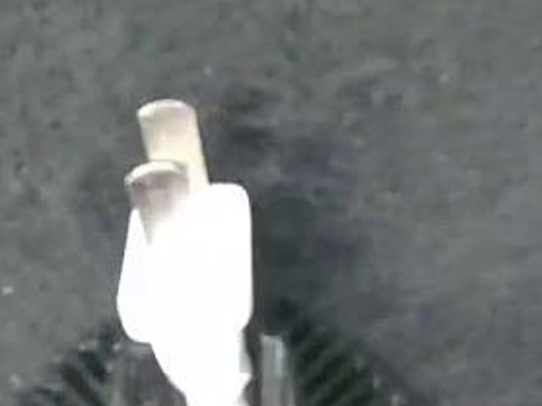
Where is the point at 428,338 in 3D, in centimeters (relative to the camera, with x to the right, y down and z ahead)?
(2.3, 2.0, 12.9)

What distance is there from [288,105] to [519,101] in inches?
1.15

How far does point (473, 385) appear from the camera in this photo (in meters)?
0.132

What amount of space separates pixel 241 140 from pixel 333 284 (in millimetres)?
25

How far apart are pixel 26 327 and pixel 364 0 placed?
0.228 ft

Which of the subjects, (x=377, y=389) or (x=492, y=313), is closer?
(x=377, y=389)

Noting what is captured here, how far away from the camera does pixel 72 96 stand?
0.115m

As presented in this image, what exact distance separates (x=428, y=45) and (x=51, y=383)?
0.202ft

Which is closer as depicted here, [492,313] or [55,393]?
[55,393]

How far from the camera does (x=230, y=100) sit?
11.4 cm

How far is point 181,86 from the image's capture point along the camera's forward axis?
4.45 inches

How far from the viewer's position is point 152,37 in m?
0.110

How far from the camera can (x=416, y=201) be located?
0.119 m

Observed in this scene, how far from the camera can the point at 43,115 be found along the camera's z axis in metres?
0.116

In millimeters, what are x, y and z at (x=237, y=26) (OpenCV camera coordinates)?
(-4, -22, 109)

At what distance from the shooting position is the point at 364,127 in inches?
4.49

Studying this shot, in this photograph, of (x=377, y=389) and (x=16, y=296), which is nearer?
(x=377, y=389)
